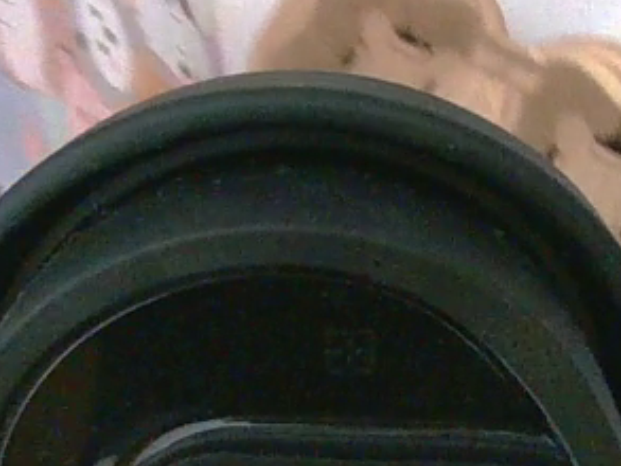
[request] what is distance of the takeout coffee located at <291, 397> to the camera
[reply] about 7.8 cm
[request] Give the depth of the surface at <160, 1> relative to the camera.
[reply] about 41.0 cm
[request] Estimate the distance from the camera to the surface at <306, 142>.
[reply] about 8.2 cm
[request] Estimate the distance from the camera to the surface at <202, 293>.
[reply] about 7.4 cm
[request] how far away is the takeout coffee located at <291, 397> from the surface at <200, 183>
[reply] about 2.2 cm
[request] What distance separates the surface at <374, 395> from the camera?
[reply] about 7.7 cm
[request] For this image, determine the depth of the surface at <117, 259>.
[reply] about 7.1 cm
